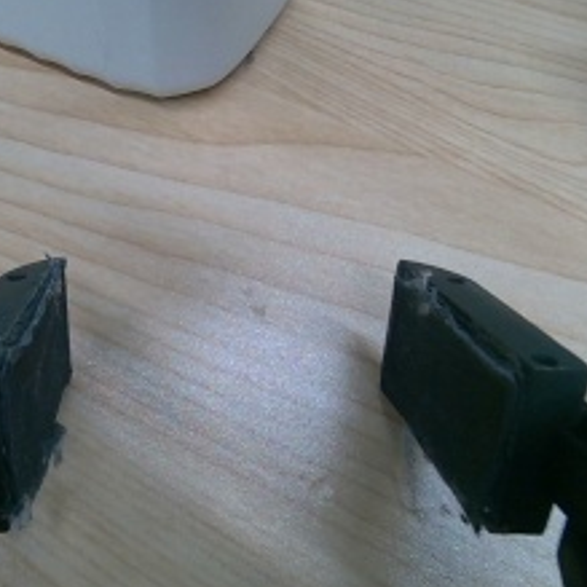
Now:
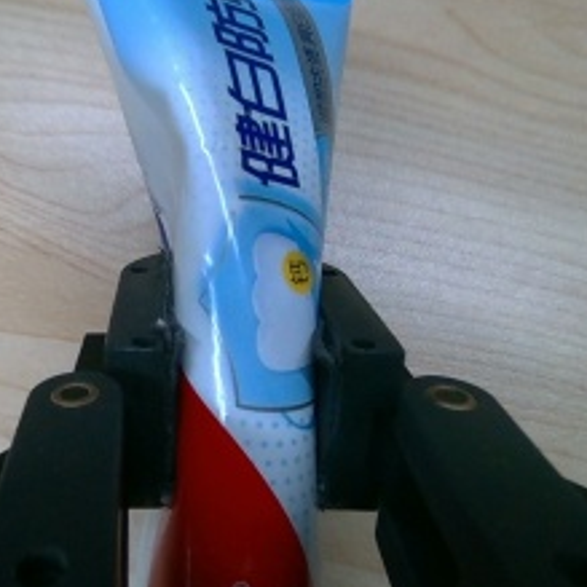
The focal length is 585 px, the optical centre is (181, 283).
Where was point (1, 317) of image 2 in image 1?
[476, 240]
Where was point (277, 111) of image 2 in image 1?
out of view
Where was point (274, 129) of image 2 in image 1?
out of view
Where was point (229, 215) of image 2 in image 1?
out of view
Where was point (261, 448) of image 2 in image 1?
out of view
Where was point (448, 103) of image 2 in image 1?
out of view
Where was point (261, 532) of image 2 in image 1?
out of view
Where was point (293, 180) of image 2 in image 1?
out of view
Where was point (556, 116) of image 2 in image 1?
out of view
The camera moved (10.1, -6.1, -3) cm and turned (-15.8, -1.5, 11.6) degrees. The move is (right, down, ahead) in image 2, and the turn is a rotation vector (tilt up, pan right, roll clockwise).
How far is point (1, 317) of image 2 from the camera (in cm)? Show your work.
Same point in image 1: (476, 240)
Lens distortion: small
With the camera's turn undone = (476, 240) rotated by (15.8, 1.5, -11.6) degrees = (486, 1)
Parallax in x = 486 - 1 = 485 px
Pixels from centre = 486 - 181 = 305 px
Depth = (focal length * move right - pixels from centre * move ahead) / parallax = (585 * 10.1 - 305 * (-3)) / 485 = (5908.5 - (-915)) / 485 = 6823.5 / 485 = 14.1 cm
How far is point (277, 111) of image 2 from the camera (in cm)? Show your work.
Same point in image 1: out of view, so can't triangulate
Estimated depth: about 8.1 cm
